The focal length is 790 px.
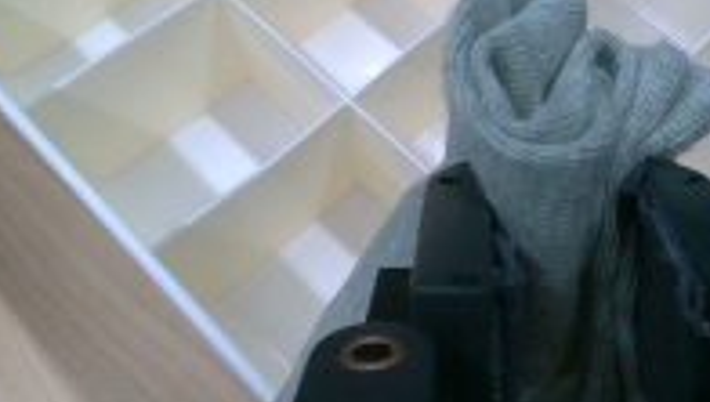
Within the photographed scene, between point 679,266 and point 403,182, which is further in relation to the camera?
point 403,182

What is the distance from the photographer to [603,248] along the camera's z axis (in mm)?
94

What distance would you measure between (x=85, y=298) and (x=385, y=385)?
0.205 m

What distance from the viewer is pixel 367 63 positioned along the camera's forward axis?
0.280m

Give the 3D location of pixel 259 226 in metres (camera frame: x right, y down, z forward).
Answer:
(-0.026, 0.007, 0.233)

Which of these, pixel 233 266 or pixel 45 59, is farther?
pixel 45 59

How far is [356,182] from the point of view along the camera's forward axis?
254 mm

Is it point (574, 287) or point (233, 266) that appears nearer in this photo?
point (574, 287)

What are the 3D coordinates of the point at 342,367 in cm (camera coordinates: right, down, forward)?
(-0.1, 1.4, 6.8)

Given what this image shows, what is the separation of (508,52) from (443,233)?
2.5cm

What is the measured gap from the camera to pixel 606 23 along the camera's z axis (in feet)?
0.911

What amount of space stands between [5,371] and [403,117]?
0.136 meters

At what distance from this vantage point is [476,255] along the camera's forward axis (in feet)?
0.262

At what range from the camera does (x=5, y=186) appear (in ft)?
0.894

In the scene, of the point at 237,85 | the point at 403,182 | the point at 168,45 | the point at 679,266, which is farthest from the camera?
the point at 237,85

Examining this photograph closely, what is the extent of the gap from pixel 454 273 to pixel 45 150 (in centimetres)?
13.4

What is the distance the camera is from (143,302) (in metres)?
0.251

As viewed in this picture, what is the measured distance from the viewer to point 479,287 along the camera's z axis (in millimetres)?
74

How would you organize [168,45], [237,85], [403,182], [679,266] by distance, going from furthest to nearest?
[237,85] → [168,45] → [403,182] → [679,266]

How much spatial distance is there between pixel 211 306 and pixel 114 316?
0.029 meters

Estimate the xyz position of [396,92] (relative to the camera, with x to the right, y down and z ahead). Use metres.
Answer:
(0.013, -0.033, 0.237)

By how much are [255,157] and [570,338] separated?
0.600 feet

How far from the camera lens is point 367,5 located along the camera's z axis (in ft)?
0.952
